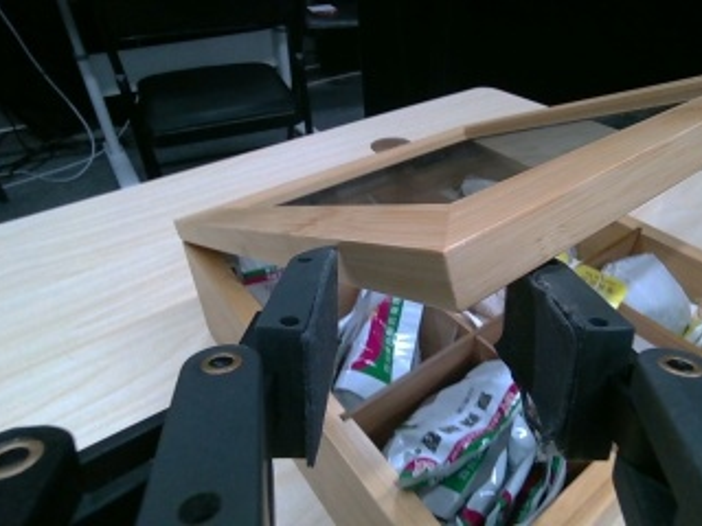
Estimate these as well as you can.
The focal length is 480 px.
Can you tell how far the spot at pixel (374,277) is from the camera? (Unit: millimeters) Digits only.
98

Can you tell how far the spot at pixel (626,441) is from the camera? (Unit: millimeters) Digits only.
66

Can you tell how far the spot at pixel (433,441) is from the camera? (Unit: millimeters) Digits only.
165

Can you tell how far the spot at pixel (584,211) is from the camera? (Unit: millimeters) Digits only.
92

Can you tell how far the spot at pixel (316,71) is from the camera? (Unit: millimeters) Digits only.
2665

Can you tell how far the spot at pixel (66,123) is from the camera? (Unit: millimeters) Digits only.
1968

